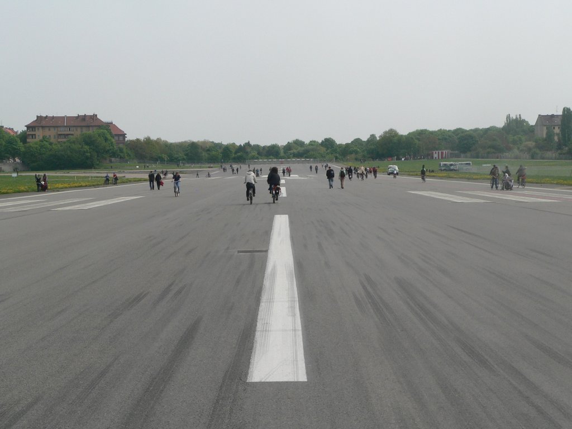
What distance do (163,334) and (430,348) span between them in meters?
2.56

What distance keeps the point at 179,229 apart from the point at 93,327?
364 inches

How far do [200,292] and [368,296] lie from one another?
2214 millimetres

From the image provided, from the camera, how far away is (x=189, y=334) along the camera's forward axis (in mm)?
5051

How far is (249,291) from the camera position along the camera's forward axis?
6.91 meters

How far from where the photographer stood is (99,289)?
23.3ft

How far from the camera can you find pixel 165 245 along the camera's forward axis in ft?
37.5

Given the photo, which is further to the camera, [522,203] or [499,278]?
[522,203]

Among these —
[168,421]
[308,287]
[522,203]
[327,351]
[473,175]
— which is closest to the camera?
[168,421]

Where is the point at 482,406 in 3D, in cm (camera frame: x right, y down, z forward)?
(135, 132, 349)

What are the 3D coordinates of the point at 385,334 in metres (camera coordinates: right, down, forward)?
(0.96, 1.17, 4.96)

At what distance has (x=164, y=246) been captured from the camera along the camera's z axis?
11.3m

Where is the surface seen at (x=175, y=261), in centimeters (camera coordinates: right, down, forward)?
(-202, 85, 935)

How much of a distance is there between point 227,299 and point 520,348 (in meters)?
3.39

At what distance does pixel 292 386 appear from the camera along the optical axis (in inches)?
152

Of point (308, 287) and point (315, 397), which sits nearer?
point (315, 397)

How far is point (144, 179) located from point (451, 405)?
71.1m

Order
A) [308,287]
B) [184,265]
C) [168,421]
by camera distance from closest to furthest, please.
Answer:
[168,421], [308,287], [184,265]

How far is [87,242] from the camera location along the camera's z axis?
40.1 ft

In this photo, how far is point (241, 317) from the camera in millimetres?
5629

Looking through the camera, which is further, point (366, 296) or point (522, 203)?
point (522, 203)

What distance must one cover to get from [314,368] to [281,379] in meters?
0.31

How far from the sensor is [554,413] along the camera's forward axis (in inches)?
134
